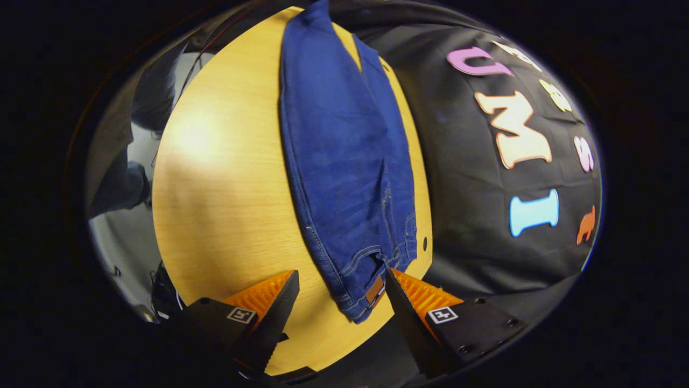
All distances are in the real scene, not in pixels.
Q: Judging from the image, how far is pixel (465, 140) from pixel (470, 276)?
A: Around 27.2 inches.
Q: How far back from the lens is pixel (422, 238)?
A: Around 20.9 inches.
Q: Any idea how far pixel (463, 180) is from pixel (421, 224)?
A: Around 11.4 inches.
